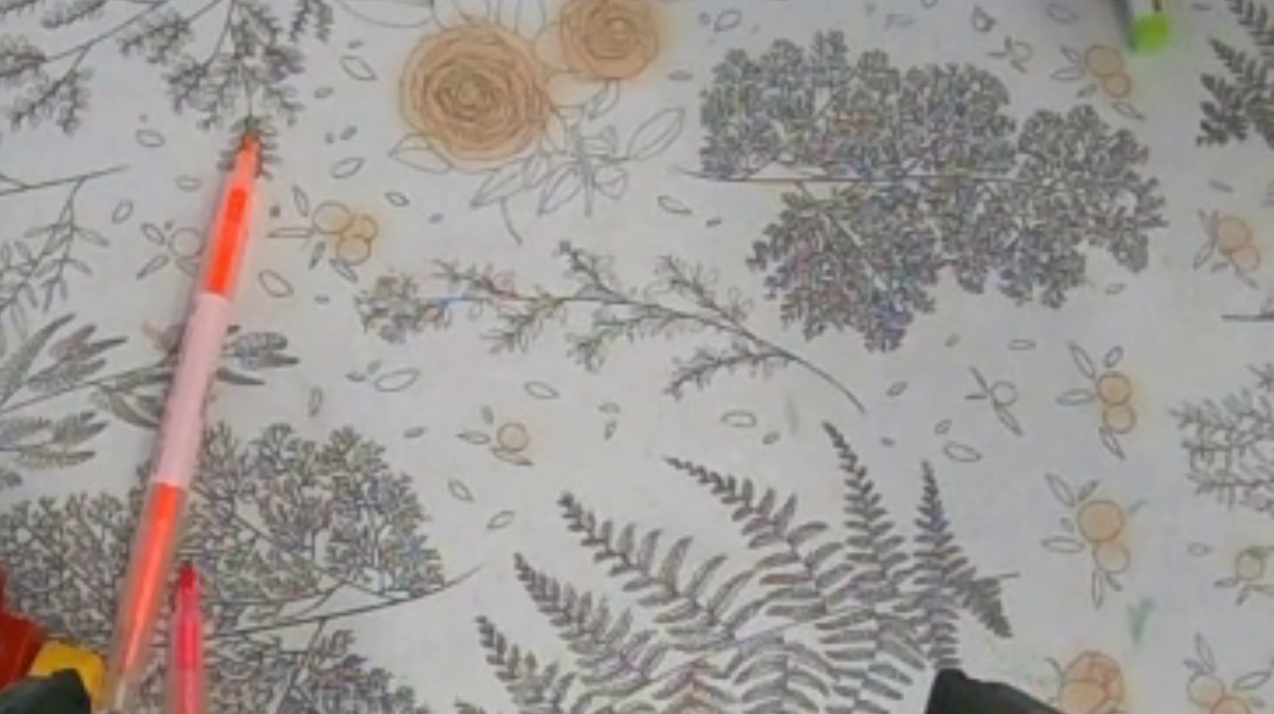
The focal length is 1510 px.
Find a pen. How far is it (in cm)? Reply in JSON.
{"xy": [208, 327], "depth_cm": 36.1}
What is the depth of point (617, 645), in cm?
37.0
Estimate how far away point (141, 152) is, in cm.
37.8
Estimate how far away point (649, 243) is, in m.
0.392
